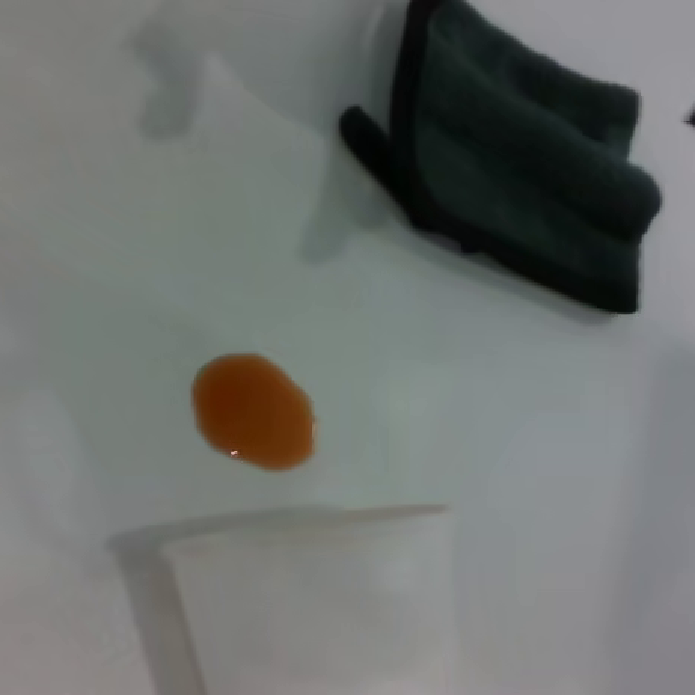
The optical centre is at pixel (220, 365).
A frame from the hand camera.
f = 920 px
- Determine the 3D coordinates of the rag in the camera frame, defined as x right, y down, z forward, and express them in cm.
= (10.5, -7.6, 32.6)
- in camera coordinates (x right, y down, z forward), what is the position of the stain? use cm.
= (1.0, 1.4, 28.1)
